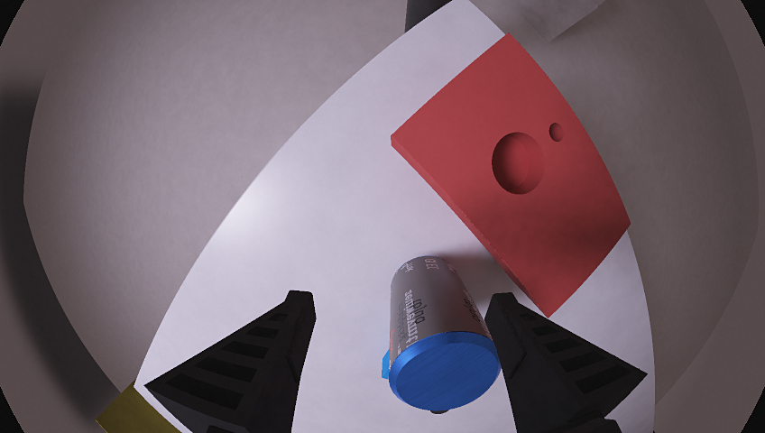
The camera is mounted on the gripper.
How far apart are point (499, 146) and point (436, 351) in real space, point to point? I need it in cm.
13.4
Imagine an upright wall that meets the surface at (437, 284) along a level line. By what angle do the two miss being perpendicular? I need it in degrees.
90
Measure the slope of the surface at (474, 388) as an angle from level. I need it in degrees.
0
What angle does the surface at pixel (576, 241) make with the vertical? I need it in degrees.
90
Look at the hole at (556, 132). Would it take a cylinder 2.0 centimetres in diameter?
no
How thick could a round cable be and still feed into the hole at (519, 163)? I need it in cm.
3.9
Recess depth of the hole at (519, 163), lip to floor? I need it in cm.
2.2
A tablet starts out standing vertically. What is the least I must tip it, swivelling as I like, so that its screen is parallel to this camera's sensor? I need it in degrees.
78
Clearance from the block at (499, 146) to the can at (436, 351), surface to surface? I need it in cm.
3.4
